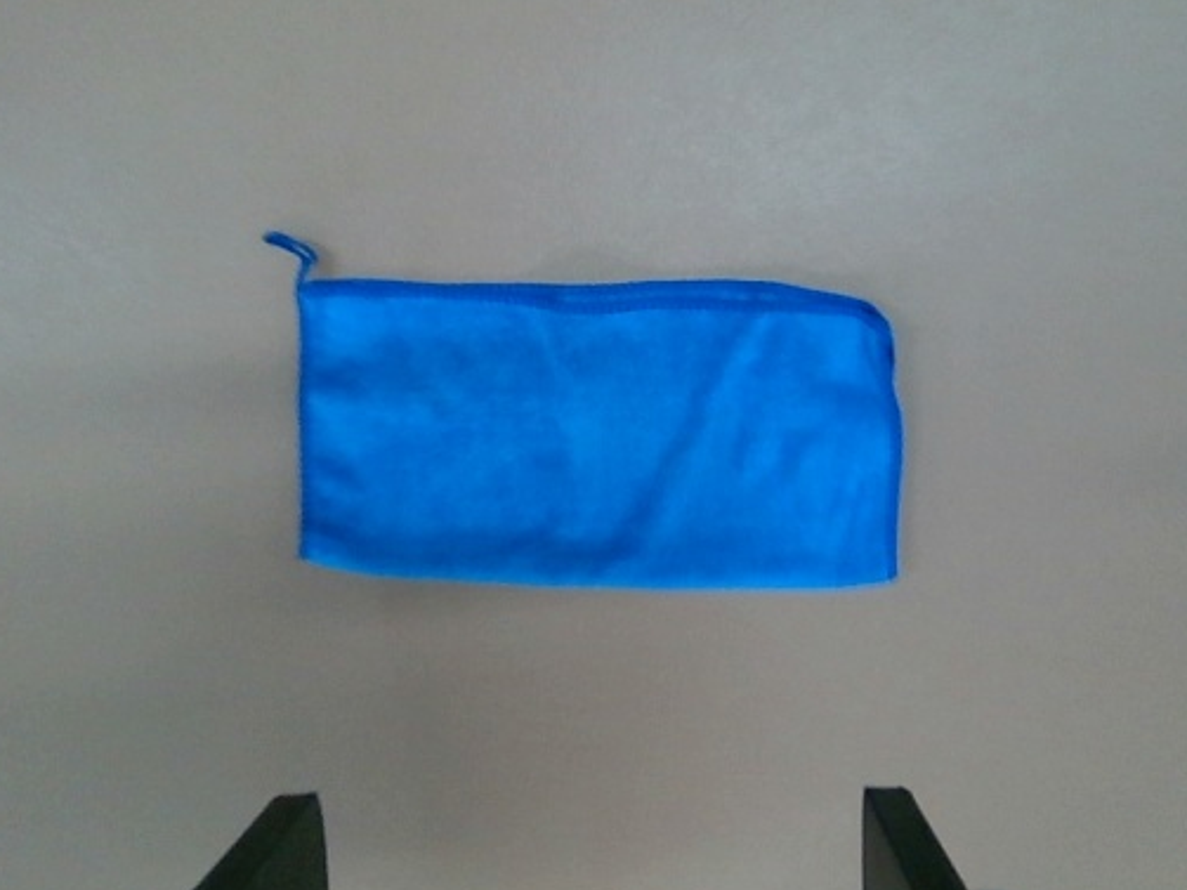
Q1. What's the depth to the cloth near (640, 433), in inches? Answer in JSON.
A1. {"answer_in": 17.5}

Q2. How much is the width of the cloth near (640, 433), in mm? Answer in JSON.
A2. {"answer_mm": 149}

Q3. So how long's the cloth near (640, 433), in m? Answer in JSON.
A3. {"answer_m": 0.290}

